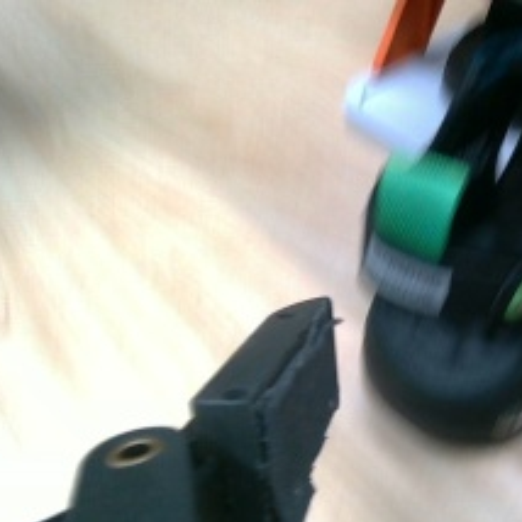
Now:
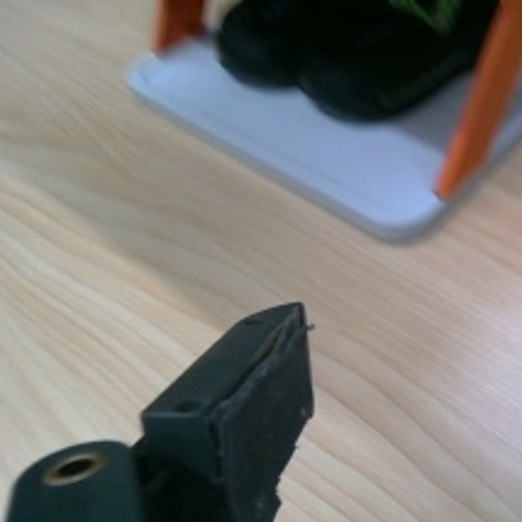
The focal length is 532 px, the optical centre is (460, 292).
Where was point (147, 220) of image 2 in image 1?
hidden
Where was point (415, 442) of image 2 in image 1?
out of view
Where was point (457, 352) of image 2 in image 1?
out of view
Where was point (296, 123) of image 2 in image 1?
out of view
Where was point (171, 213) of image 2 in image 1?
hidden
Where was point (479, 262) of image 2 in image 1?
out of view
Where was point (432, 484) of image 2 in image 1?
out of view
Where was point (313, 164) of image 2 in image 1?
out of view
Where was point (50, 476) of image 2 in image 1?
on the gripper
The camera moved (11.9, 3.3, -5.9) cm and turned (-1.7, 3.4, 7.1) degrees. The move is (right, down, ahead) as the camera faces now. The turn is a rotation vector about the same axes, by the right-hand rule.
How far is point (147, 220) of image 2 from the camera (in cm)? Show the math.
Match in image 1: hidden, so can't triangulate
Depth ≈ 27.9 cm
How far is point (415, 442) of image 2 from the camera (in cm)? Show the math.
Match in image 1: out of view, so can't triangulate
Depth ≈ 21.0 cm
